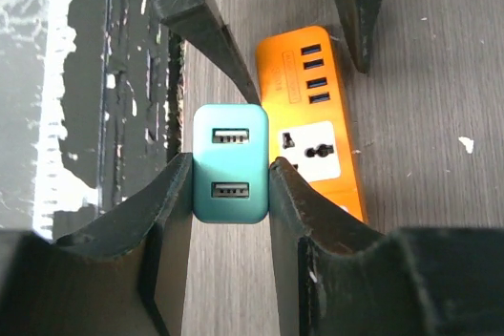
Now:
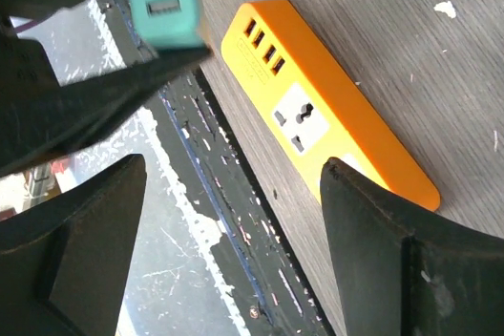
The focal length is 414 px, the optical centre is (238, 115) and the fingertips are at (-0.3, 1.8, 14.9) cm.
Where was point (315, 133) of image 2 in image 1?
[319, 174]
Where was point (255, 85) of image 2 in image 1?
[279, 97]
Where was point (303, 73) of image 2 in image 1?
[342, 120]
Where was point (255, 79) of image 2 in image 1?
[282, 91]
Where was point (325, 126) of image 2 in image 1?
[334, 173]
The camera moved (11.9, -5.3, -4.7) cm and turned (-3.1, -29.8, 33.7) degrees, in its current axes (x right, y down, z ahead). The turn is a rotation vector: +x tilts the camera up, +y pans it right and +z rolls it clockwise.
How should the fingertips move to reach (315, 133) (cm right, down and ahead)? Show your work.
Match in image 1: (319, 174)
Lens distortion: small
With the camera's turn undone = (319, 174) rotated by (3.1, 29.8, -33.7) degrees = (601, 19)
Parallax in x = 601 - 315 = 286 px
Pixels from centre = 601 - 238 = 363 px
Depth = (focal length * move right - pixels from centre * move ahead) / parallax = (414 * 11.9 - 363 * (-4.7)) / 286 = (4926.6 - (-1706.1)) / 286 = 6632.7 / 286 = 23.2 cm
Right of the camera = (x - centre x) * depth / focal length = (315 - 238) * 23.2 / 414 = 4.3 cm
Down from the camera = (y - centre y) * depth / focal length = (133 - 115) * 23.2 / 414 = 1.0 cm
Offset = (right, down, depth) - fingertips = (4.3, 1.0, 23.2) - (-0.3, 1.8, 14.9) = (4.6, -0.8, 8.3) cm
Is that point where the fingertips would close? no
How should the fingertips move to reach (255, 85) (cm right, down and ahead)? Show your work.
Match in image 1: (279, 97)
Lens distortion: small
With the camera's turn undone = (279, 97) rotated by (3.1, 29.8, -33.7) degrees = (488, -26)
Parallax in x = 488 - 255 = 233 px
Pixels from centre = 488 - 238 = 250 px
Depth = (focal length * move right - pixels from centre * move ahead) / parallax = (414 * 11.9 - 250 * (-4.7)) / 233 = (4926.6 - (-1175)) / 233 = 6101.6 / 233 = 26.2 cm
Right of the camera = (x - centre x) * depth / focal length = (255 - 238) * 26.2 / 414 = 1.1 cm
Down from the camera = (y - centre y) * depth / focal length = (85 - 115) * 26.2 / 414 = -1.9 cm
Offset = (right, down, depth) - fingertips = (1.1, -1.9, 26.2) - (-0.3, 1.8, 14.9) = (1.4, -3.7, 11.3) cm
Is that point where the fingertips would close? no
